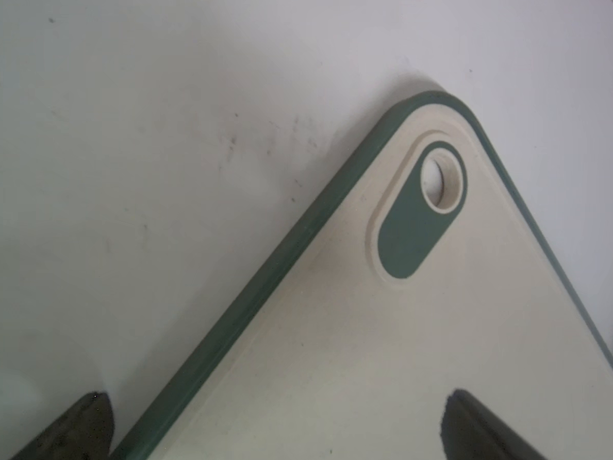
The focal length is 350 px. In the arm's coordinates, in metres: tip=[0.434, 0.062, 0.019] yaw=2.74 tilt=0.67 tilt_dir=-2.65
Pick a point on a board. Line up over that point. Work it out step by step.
Board: at (377, 361)
Spot straight below the gripper: (262, 388)
Offset right in the image ≈ 0.044 m
Offset up in the image ≈ 0.000 m
Image right, in the arm's axes = (cos(yaw), sin(yaw)) = (cos(2.74), sin(2.74)) = (-0.920, 0.391)
Image up, in the arm's axes = (-sin(yaw), cos(yaw)) = (-0.391, -0.920)
Move = offset right × image right + offset up × image up = 0.044 × (-0.920, 0.391) + 0.000 × (-0.391, -0.920) = (-0.040, 0.017) m
New position = tip + move = (0.434, 0.062) + (-0.040, 0.017) = (0.394, 0.079) m
Distance to move = √((-0.040)² + 0.017²) = 0.043 m
Already lined up (within 0.02 m)? 0.043 ≥ 0.02, so no
